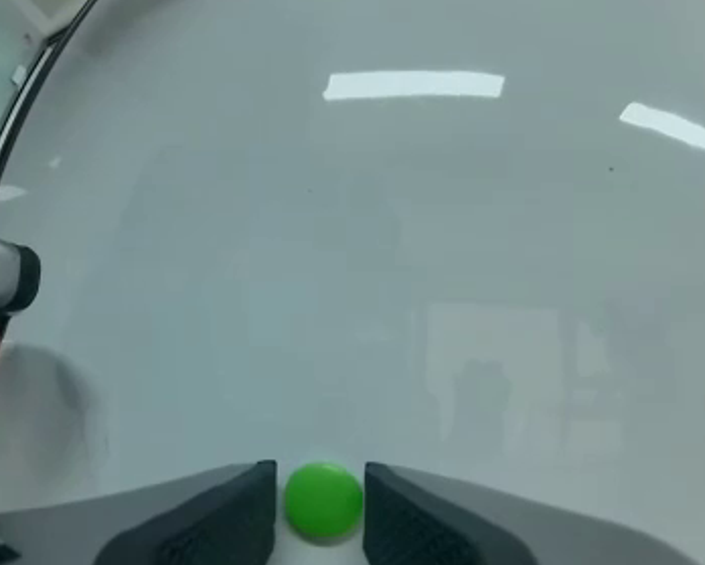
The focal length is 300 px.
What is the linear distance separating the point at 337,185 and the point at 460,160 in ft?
0.215

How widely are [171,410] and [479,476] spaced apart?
15.0 centimetres

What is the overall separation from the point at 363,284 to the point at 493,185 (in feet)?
0.279

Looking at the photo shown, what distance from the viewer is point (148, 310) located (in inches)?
5.37

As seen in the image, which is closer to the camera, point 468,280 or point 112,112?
point 468,280

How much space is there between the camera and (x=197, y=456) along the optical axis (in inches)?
4.64

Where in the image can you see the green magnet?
[323,503]

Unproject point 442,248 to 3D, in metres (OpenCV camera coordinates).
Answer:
(0.042, -0.016, 0.142)

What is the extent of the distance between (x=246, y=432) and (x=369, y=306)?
0.079 metres

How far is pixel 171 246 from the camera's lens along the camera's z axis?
0.146m

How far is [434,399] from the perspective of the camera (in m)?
0.124

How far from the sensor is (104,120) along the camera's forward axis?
0.580 ft

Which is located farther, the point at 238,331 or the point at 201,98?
the point at 201,98

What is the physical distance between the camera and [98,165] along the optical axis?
16.5cm

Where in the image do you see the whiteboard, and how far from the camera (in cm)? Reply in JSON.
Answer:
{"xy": [477, 260], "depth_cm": 14.0}

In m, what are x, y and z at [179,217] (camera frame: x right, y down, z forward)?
(-0.093, -0.037, 0.150)

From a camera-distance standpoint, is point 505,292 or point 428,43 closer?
point 505,292

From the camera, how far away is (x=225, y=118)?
167 mm

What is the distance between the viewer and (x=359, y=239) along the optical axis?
5.67 inches
